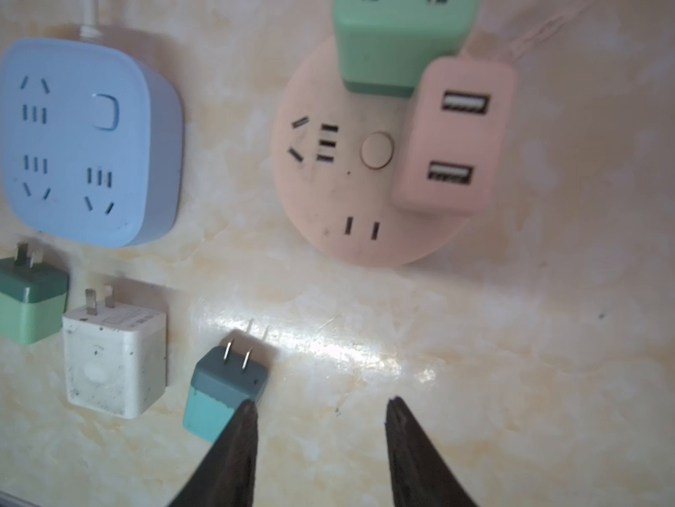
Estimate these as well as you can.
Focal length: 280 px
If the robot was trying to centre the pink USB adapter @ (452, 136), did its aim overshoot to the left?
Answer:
Yes
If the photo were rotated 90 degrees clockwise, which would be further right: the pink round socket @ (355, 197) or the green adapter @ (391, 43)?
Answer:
The green adapter
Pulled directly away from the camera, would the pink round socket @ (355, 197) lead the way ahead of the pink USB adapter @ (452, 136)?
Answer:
Yes
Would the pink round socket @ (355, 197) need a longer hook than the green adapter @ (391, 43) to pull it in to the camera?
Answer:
Yes
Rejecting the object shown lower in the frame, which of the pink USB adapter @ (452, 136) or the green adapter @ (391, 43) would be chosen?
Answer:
The green adapter
